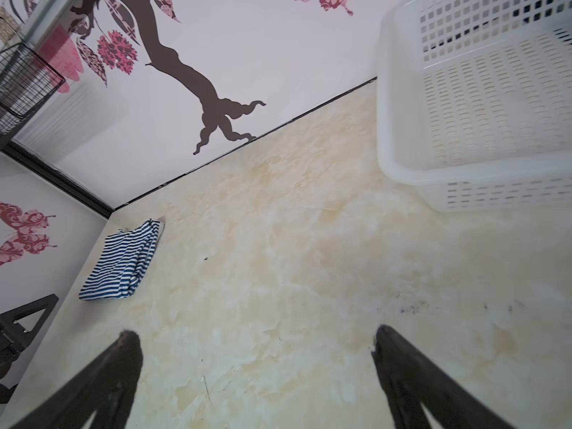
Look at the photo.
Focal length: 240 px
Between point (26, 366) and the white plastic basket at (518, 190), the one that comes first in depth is the white plastic basket at (518, 190).
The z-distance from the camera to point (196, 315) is 37.8 cm.
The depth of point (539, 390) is 20.2 cm.
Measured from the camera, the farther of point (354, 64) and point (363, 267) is point (354, 64).
